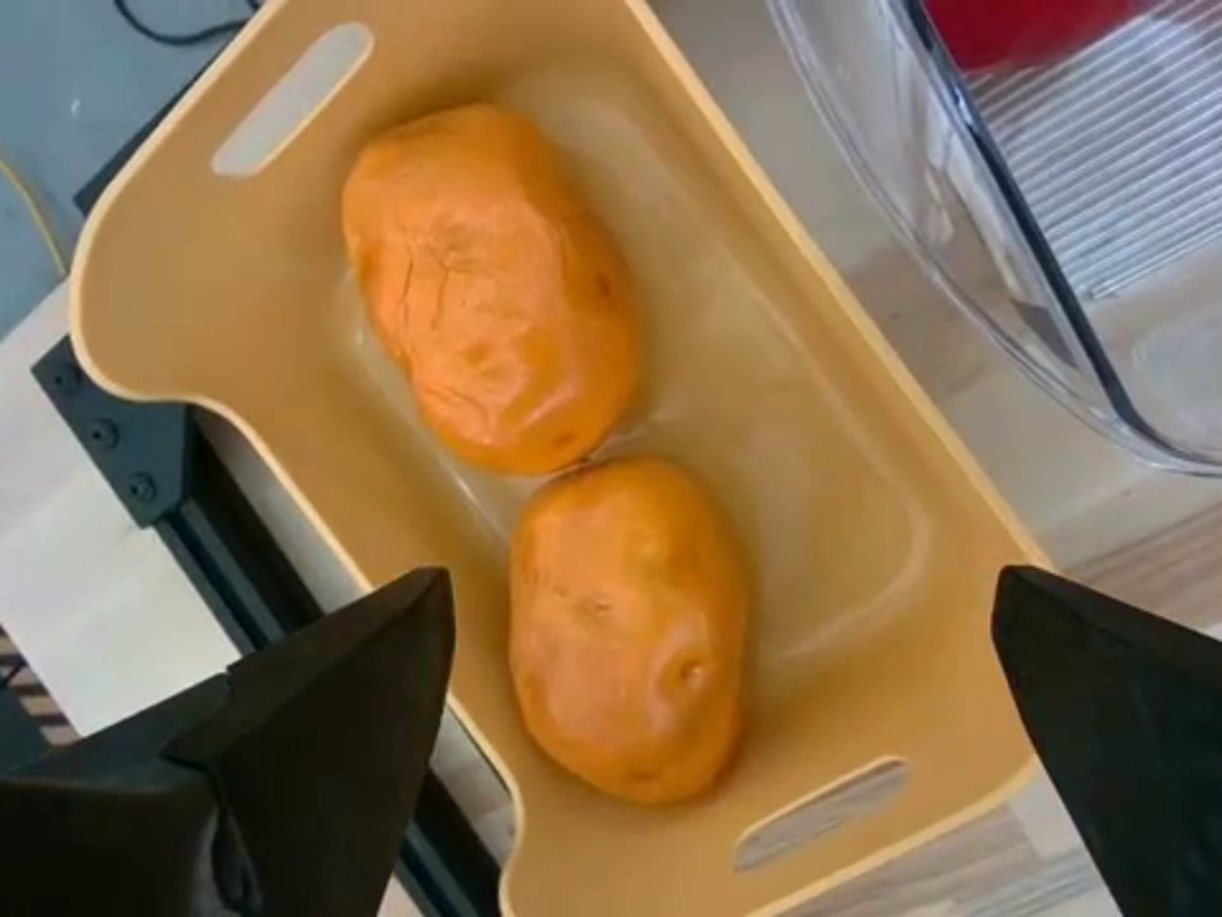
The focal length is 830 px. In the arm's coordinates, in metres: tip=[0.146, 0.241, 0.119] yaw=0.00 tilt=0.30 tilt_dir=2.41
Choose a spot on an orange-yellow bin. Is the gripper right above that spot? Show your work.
Orange-yellow bin: pixel (897, 485)
Spot straight below the gripper: (791, 470)
Offset right in the picture ≈ 0.029 m
Offset up in the picture ≈ -0.003 m
Picture right, in the arm's axes = (cos(yaw), sin(yaw)) = (cos(0.00), sin(0.00)) = (1.000, 0.000)
Picture up, in the arm's axes = (-sin(yaw), cos(yaw)) = (0.000, 1.000)
Move = offset right * picture right + offset up * picture up = 0.029 * (1.000, 0.000) + (-0.003) * (0.000, 1.000) = (0.029, -0.003) m
Goal = tip + move = (0.146, 0.241) + (0.029, -0.003) = (0.175, 0.238) m
Distance to move = sqrt(0.029^2 + (-0.003)^2) = 0.029 m
Lined up (within 0.02 m)? 0.029 >= 0.02, so no
